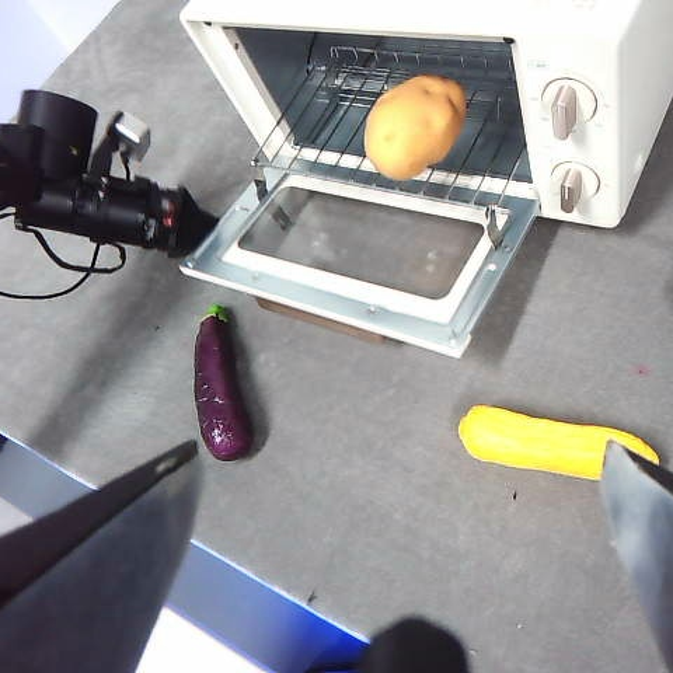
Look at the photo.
the potato grasp width:
8.3 cm
depth at the potato:
45.9 cm
